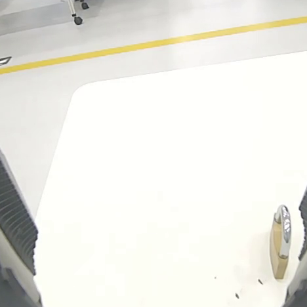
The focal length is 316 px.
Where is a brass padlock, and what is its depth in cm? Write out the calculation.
Position in the image: (281, 244)
Edges: (278, 279), (282, 205)
Size in pixels = sqrt((282 - 278)^2 + (279 - 205)^2) = 74 px
Real size: about 6.4 cm
Depth = focal length * real size / size in pixels = 316 * 6.4 / 74 = 27.3 cm
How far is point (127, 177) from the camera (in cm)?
36.9
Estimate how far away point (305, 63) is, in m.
0.465
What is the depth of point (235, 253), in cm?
28.6
